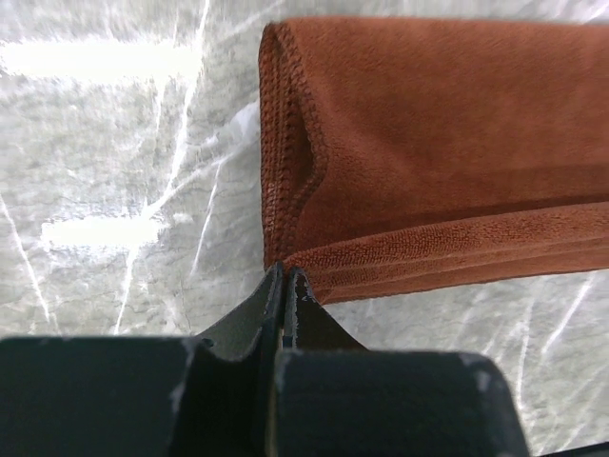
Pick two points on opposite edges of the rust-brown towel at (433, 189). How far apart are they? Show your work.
Real size ≈ 14.1 cm
Edges: (433, 20), (433, 288)
Apparent size = 288 − 20 = 268 px
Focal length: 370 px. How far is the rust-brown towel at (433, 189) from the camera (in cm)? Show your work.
Depth = focal length × real size ÷ apparent size = 370 × 14.1 ÷ 268 = 19.5 cm
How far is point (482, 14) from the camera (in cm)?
18.5
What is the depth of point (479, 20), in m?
0.181
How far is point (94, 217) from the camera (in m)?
0.173
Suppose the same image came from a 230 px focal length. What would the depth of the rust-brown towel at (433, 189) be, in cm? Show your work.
Depth = focal length × real size ÷ apparent size = 230 × 14.1 ÷ 268 = 12.1 cm
